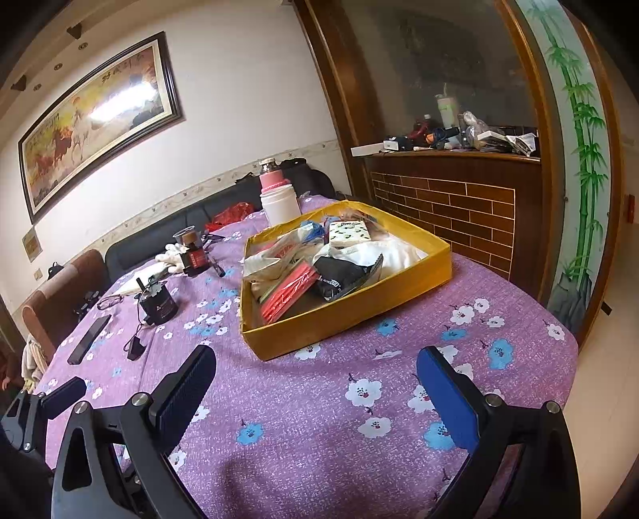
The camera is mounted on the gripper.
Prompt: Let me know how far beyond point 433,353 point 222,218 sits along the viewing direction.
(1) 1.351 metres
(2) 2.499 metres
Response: (1) 1.351 metres

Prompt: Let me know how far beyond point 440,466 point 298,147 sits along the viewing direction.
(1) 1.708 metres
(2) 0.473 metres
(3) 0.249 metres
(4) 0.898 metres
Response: (1) 1.708 metres

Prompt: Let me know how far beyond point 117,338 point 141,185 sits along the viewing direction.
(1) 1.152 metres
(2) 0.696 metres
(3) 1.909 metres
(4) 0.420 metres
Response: (1) 1.152 metres

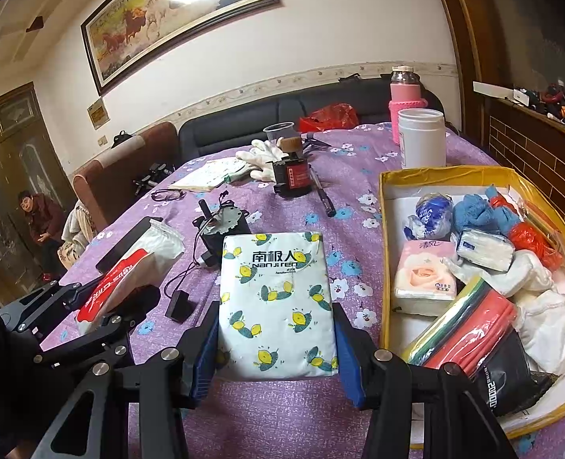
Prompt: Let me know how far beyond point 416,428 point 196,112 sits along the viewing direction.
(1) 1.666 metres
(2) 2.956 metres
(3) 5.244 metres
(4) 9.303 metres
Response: (1) 1.666 metres

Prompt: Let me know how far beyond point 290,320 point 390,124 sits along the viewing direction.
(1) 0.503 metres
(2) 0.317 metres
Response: (1) 0.503 metres

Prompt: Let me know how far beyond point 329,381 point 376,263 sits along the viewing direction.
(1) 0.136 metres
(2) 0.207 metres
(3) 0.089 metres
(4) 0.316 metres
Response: (3) 0.089 metres

